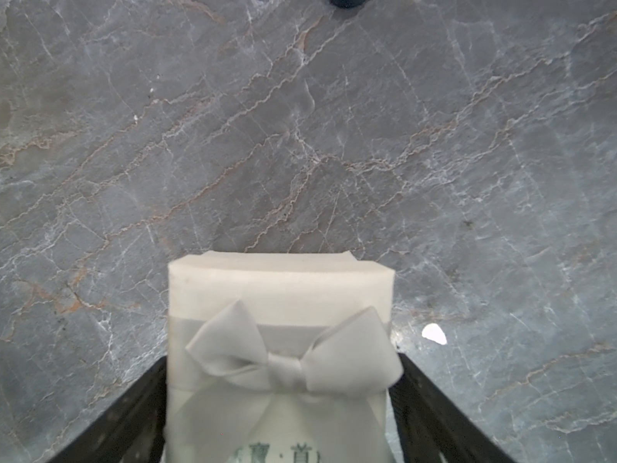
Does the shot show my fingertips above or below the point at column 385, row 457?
above
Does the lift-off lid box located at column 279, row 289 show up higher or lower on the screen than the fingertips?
higher
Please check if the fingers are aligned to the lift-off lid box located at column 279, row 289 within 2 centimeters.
no
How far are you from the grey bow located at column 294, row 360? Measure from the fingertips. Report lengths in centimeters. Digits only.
2.2
